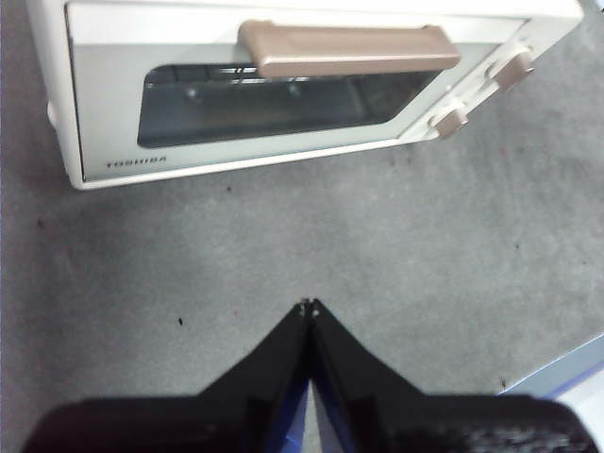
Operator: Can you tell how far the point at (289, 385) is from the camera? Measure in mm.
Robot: The depth is 88 mm.
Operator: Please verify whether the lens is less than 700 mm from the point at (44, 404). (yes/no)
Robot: Yes
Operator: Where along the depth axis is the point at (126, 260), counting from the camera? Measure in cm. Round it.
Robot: I'd estimate 33 cm.
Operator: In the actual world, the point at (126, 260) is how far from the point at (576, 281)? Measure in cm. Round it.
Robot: approx 51 cm
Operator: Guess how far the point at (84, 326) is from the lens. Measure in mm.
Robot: Approximately 306 mm.
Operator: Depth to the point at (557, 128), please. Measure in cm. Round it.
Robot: 64 cm.
